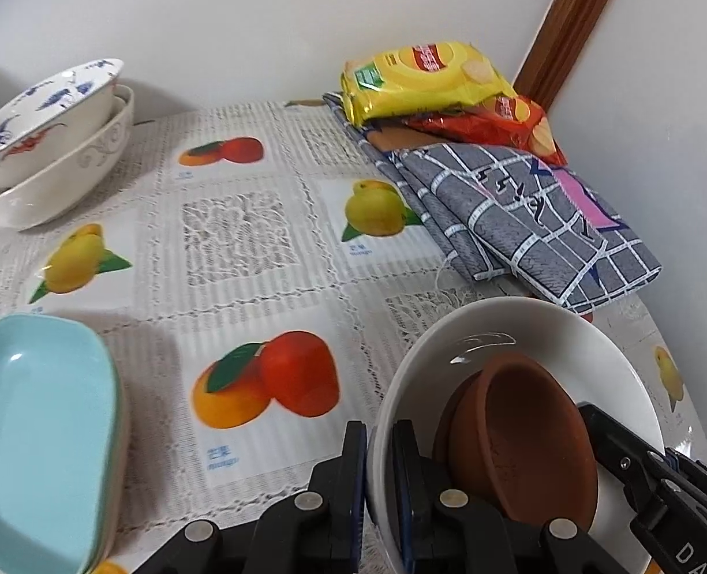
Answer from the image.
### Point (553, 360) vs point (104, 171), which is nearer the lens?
point (553, 360)

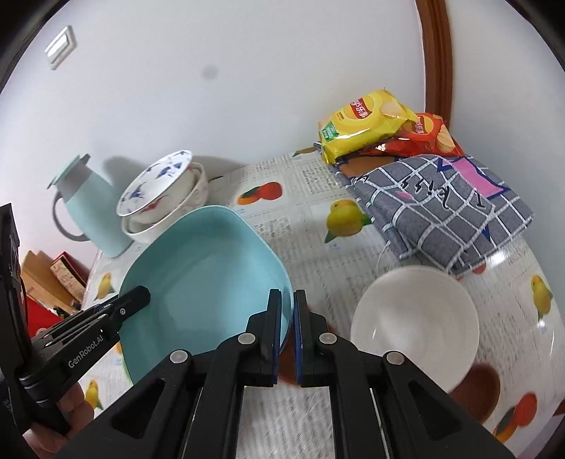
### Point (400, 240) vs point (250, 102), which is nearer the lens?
point (400, 240)

